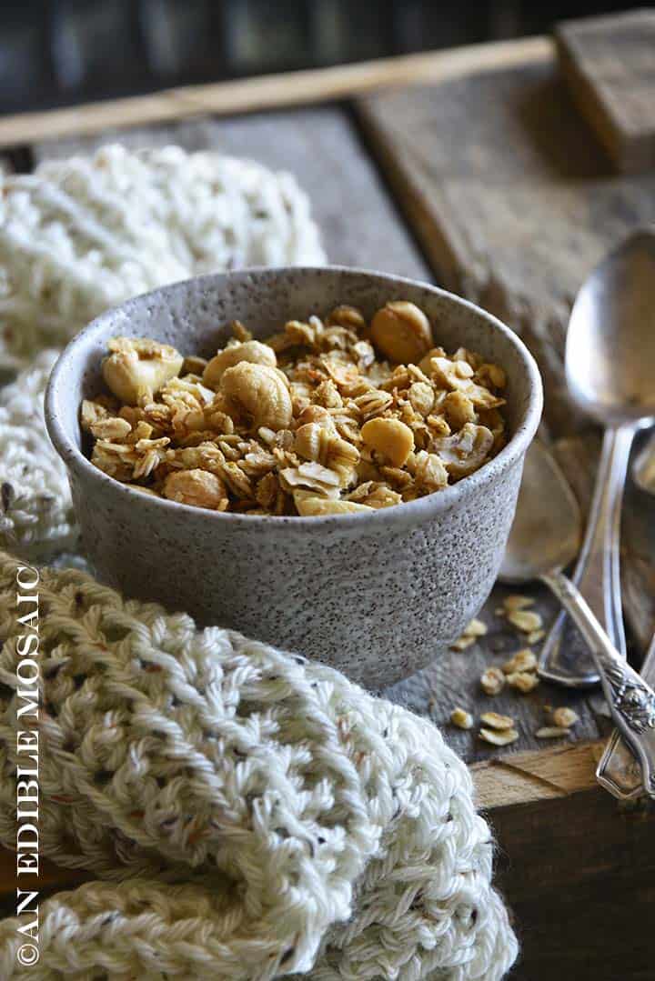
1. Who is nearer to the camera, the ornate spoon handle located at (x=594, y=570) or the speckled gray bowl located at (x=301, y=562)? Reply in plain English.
Pretty sure it's the speckled gray bowl.
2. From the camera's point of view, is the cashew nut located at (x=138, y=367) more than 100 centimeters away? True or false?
false
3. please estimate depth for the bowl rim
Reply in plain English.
Estimated at 36.2 centimeters.
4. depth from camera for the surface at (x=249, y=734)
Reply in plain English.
Estimated at 36.0 centimeters.
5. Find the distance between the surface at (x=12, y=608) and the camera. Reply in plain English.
Around 38.6 centimeters.
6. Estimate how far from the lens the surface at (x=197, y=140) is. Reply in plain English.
About 68.8 centimeters from the camera.
